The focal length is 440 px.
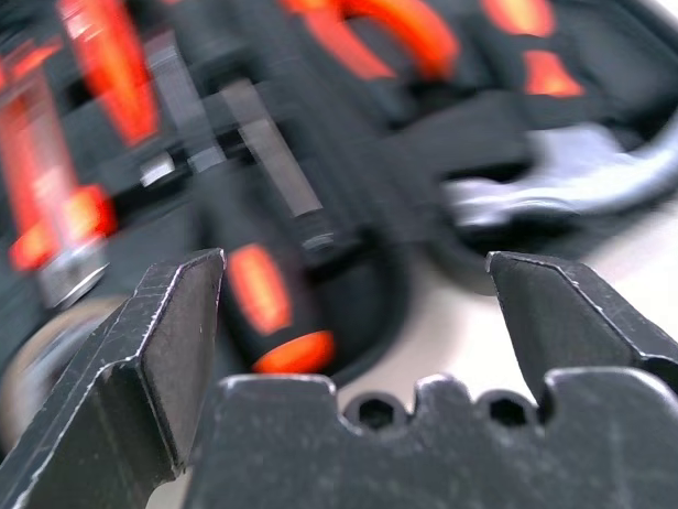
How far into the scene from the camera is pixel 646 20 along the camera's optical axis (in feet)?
0.627

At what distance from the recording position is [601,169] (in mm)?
159

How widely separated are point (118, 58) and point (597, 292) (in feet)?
0.686

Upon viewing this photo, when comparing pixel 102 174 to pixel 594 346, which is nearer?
pixel 594 346

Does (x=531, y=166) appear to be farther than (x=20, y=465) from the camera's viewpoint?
Yes

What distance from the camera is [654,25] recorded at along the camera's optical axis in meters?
0.189

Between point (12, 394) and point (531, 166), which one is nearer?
point (12, 394)

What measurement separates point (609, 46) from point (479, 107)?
70 millimetres

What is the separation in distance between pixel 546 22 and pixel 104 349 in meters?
0.214

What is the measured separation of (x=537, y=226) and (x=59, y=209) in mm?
176

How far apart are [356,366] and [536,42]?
155mm

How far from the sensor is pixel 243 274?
0.476ft

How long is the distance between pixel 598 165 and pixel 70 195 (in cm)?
19.8

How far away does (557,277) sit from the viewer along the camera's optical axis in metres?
0.077

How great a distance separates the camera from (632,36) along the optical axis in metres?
0.191

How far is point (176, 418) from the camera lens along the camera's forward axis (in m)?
0.068

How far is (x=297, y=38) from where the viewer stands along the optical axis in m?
0.191

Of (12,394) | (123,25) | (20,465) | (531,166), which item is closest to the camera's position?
(20,465)

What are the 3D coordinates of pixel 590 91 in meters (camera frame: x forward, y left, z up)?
(0.176, -0.101, 0.065)

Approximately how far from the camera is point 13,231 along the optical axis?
0.516 ft

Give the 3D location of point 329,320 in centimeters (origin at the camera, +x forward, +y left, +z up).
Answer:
(14.7, 0.3, -2.2)

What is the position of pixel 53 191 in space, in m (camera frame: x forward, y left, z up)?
(0.165, 0.110, 0.025)

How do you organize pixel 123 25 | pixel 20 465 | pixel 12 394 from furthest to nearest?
pixel 123 25
pixel 12 394
pixel 20 465
